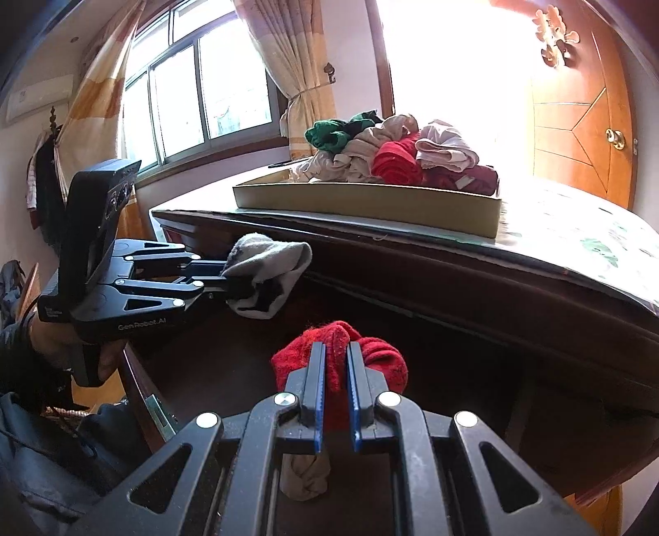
Query: How far from the spot at pixel (368, 158) is the wall hook near (329, 69)?
Result: Approximately 1.099 m.
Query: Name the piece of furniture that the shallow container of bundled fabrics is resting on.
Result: A wooden table
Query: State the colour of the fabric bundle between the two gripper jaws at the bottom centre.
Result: Red
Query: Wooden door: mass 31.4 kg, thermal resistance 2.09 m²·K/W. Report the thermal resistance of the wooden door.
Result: 2.09 m²·K/W
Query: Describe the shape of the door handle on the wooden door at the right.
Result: The door handle is a rounded knob.
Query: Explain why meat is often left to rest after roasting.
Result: Resting lets the juices redistribute so that less is lost when the meat is cut.
